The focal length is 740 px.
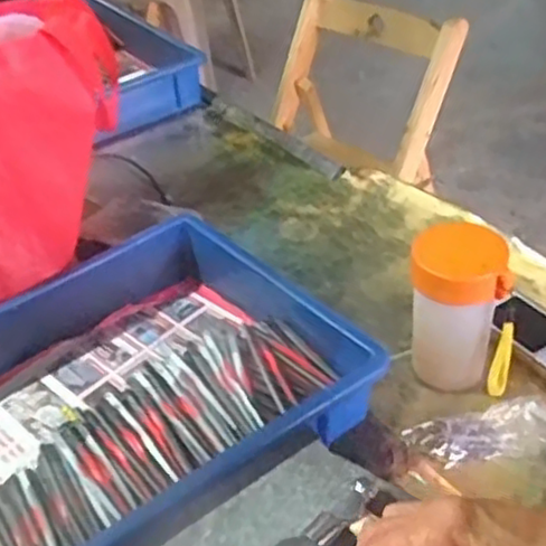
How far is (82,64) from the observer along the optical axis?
725 millimetres

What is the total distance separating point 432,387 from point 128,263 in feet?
1.00

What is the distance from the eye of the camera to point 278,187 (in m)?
0.92

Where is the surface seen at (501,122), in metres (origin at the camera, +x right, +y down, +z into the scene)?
(0.619, -0.408, 2.086)

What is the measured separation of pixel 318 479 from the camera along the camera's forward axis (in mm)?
509

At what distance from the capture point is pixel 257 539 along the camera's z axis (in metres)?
0.47

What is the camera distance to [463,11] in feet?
8.82

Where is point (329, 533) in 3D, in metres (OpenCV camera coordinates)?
(0.035, 0.162, 0.460)

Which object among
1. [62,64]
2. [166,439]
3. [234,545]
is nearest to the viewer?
[234,545]

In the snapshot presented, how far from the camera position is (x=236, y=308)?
727mm

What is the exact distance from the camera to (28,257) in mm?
672

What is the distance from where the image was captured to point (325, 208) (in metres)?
0.86

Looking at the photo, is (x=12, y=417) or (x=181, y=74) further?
(x=181, y=74)

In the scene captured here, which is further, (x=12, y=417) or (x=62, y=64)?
(x=62, y=64)

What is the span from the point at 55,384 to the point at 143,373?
12.7cm

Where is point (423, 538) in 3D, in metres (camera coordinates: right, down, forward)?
(0.069, 0.121, 0.341)

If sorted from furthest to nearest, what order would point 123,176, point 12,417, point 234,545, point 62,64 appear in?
point 123,176
point 62,64
point 12,417
point 234,545

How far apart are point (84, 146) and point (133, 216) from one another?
0.349 feet

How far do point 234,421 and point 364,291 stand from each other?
240 millimetres

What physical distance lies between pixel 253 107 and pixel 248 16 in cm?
45.8

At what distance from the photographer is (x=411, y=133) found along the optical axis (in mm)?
1321

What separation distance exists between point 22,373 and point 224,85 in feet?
6.38

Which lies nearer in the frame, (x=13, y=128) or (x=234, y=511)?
(x=234, y=511)
